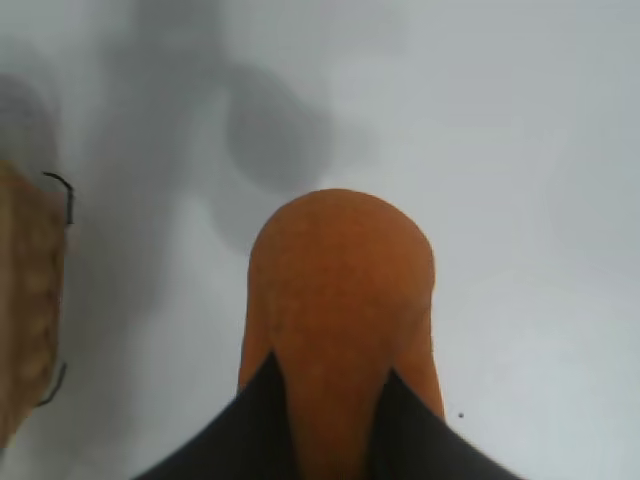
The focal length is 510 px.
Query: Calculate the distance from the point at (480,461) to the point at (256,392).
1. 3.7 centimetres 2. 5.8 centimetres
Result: 1. 3.7 centimetres
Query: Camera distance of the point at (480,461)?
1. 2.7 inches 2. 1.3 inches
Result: 1. 2.7 inches
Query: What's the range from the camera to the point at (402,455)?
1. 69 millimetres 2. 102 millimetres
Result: 1. 69 millimetres
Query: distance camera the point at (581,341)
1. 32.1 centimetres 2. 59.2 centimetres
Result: 1. 32.1 centimetres
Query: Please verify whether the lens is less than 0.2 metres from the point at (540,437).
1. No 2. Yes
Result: 1. No
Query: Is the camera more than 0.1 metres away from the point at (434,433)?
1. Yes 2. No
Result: 2. No
